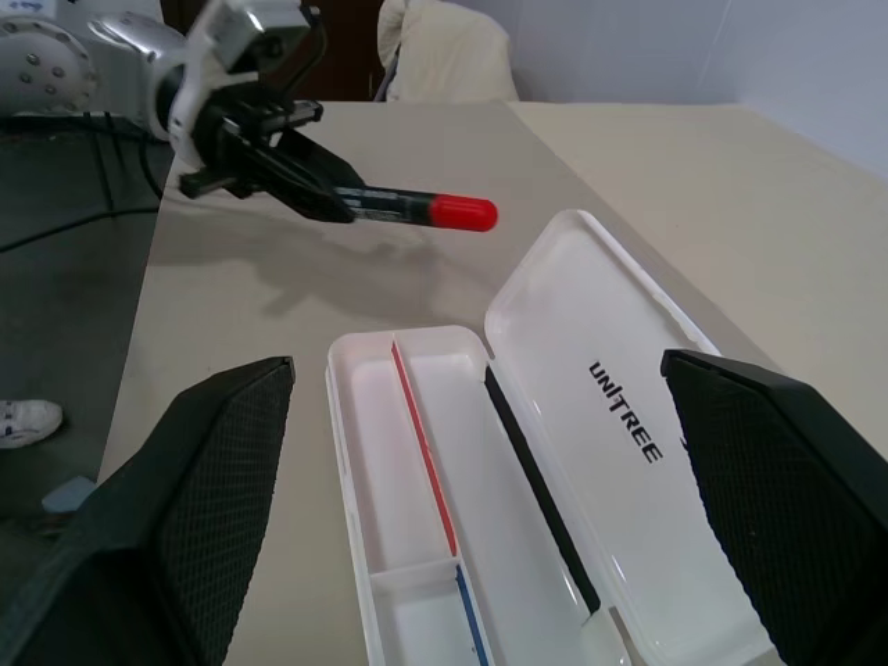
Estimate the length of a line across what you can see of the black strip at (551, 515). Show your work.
Physical size ≈ 13.1 cm
Edges: (486, 372), (595, 611)
Size in the image = √((595 - 486)² + (611 - 372)²) = 263 px
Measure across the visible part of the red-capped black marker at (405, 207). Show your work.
Physical size ≈ 8.0 cm
Edges: (344, 201), (496, 216)
Size in the image = √((496 - 344)² + (216 - 201)²) = 153 px
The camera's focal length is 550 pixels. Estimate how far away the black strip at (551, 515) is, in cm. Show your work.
Depth = focal length · physical size / size in the image = 550 · 13.1 / 263 = 27.4 cm
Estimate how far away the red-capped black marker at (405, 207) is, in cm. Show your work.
Depth = focal length · physical size / size in the image = 550 · 8.0 / 153 = 28.8 cm
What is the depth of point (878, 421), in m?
0.331
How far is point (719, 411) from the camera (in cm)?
8.4
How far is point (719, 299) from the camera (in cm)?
42.8
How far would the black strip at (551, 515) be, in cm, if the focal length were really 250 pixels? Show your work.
Depth = focal length · physical size / size in the image = 250 · 13.1 / 263 = 12.5 cm
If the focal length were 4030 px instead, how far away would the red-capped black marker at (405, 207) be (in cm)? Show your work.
Depth = focal length · physical size / size in the image = 4030 · 8.0 / 153 = 210.7 cm
